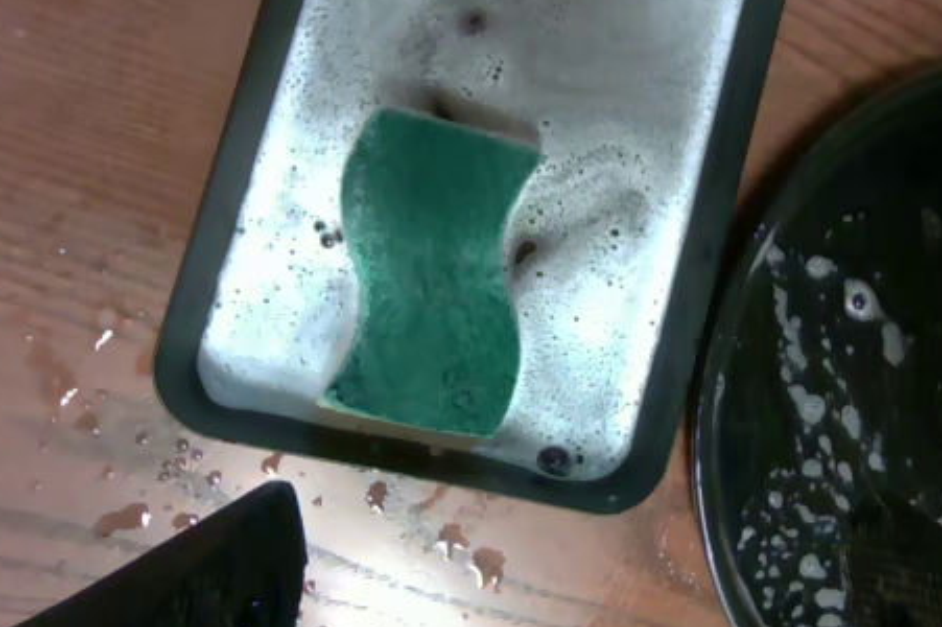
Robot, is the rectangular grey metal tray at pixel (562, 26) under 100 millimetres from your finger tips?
No.
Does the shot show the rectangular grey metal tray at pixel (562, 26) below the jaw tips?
No.
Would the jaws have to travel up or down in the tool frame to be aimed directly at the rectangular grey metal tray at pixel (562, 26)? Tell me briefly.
Move the gripper up.
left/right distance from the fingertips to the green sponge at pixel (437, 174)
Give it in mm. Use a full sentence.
Compared with the fingertips, the green sponge sits off to the side by 52 millimetres to the left.
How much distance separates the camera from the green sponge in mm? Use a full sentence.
In this image, the depth of the green sponge is roughly 256 millimetres.
